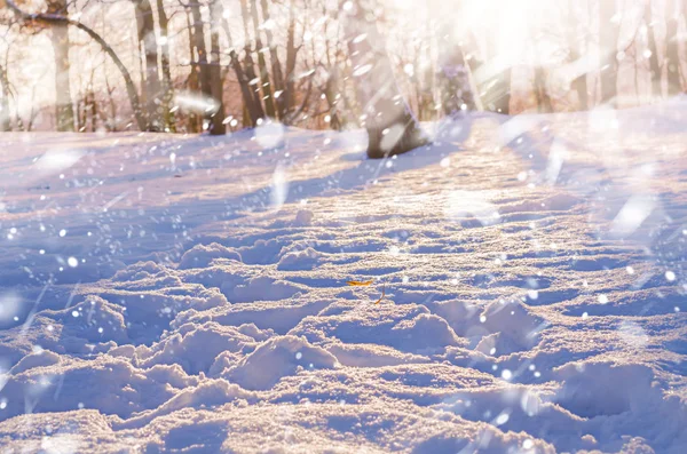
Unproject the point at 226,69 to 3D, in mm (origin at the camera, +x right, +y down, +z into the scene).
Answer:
(-3445, -4638, 18141)

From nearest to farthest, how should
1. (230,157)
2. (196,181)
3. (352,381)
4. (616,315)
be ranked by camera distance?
(352,381) < (616,315) < (196,181) < (230,157)

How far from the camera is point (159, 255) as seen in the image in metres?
3.42

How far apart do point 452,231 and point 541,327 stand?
5.21ft

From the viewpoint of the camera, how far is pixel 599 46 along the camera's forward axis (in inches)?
648

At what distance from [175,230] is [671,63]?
19217mm

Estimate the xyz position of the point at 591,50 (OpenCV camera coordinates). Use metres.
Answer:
(10.12, -7.20, 25.23)

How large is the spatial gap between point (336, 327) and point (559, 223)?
76.1 inches

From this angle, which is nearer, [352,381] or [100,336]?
[352,381]

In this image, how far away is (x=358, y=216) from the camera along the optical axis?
4242 mm

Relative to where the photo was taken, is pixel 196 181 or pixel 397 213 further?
pixel 196 181

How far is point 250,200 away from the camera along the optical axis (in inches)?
209

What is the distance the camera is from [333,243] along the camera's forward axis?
356cm

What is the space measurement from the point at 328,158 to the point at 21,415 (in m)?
6.99

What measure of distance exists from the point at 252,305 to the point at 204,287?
0.41m

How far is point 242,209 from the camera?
4.84 meters

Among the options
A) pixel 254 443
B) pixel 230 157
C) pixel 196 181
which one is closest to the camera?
pixel 254 443

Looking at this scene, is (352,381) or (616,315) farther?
(616,315)

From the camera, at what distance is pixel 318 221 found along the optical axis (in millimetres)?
4156

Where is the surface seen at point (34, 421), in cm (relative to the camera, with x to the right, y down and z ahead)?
(-82, 52, 164)

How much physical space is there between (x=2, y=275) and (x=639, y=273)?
9.70 feet

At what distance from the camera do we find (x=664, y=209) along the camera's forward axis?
3691mm

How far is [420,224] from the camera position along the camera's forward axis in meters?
3.90
